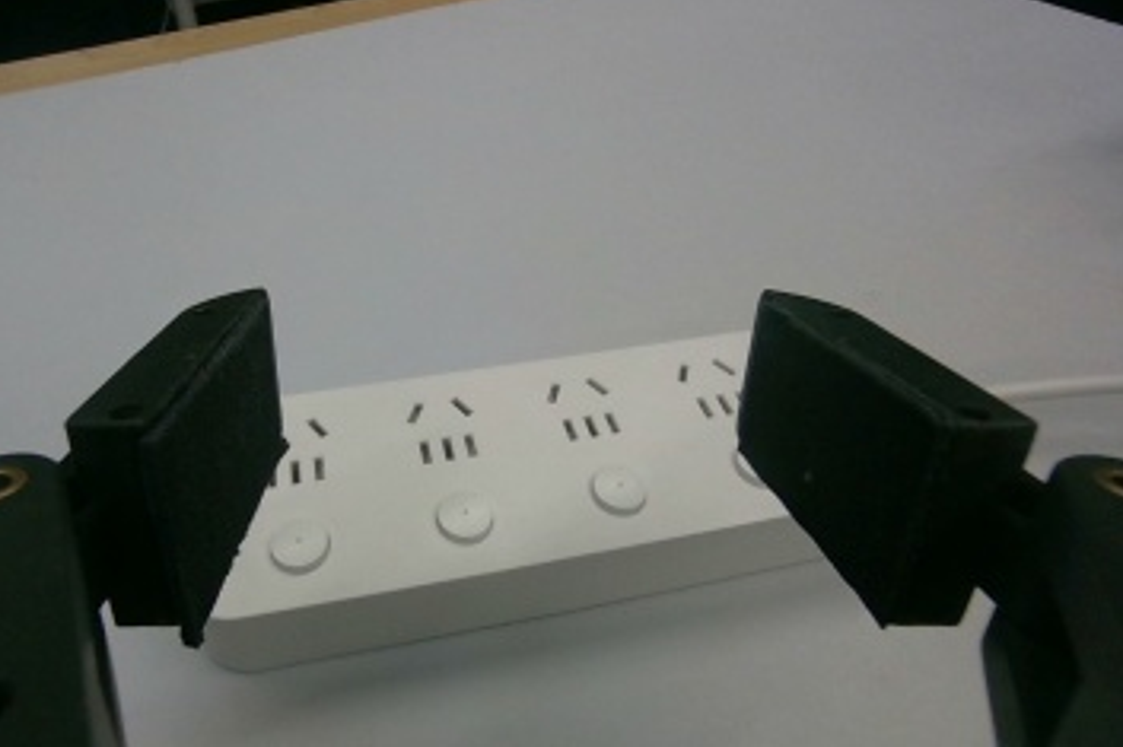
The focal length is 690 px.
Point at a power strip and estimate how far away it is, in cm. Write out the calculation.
Location: (491, 497)
Edge pixels: (468, 372), (516, 619)
Size in the image = √((516 - 468)² + (619 - 372)²) = 252 px
Physical size ≈ 7.3 cm
Distance from the camera = focal length · physical size / size in the image = 690 · 7.3 / 252 = 20.0 cm
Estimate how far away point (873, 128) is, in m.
0.40
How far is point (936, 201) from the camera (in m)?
0.34
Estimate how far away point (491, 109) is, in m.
0.41
